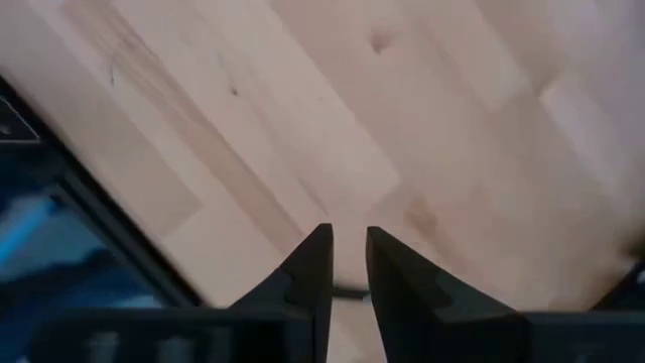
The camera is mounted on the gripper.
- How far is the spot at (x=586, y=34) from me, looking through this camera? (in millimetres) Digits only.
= 282
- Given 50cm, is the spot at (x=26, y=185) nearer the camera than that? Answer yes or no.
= yes
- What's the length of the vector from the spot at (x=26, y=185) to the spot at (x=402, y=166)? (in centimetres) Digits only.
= 29.7
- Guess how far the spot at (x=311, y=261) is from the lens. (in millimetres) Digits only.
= 75
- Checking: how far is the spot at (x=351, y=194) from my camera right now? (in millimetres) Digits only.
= 275
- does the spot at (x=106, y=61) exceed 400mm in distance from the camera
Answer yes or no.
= no
